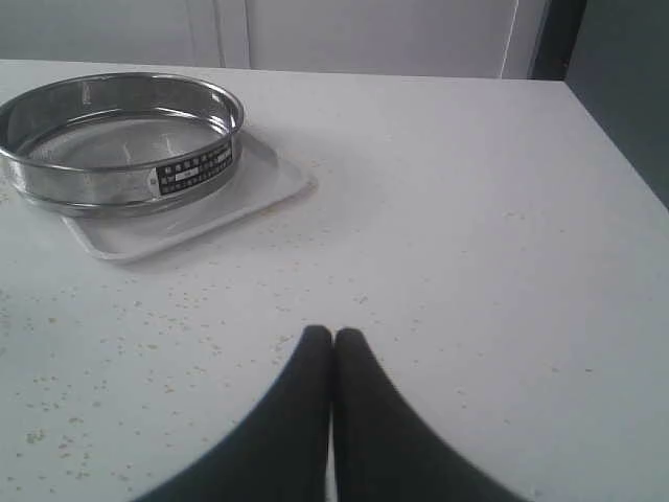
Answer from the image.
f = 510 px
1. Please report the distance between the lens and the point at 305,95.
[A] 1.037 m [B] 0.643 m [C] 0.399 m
[B] 0.643 m
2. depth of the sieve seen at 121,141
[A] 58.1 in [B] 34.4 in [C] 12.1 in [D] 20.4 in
[D] 20.4 in
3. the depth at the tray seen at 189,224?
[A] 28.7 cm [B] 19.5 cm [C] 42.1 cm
[C] 42.1 cm
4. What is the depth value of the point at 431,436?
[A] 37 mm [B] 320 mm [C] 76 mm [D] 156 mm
[C] 76 mm
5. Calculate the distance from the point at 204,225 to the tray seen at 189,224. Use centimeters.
1.3 cm.
